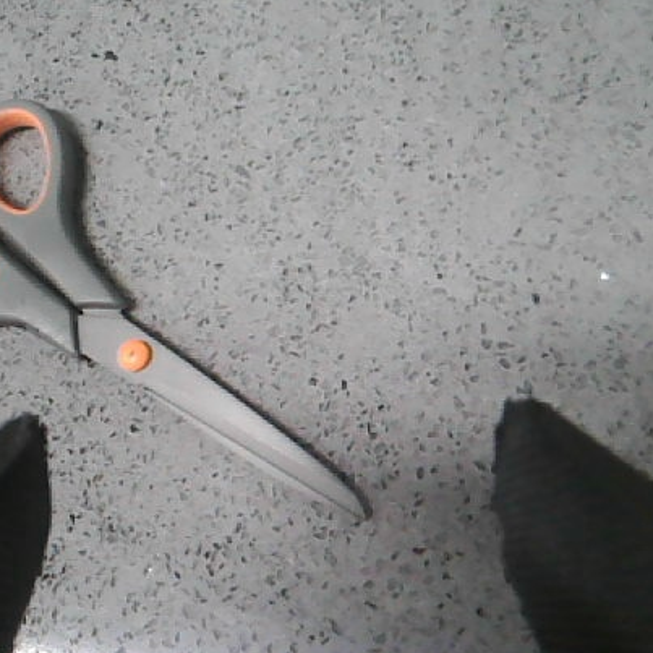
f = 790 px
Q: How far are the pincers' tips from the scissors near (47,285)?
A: The scissors near (47,285) is 0.156 m away.
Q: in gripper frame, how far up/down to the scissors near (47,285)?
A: The gripper should go 0.028 m down.
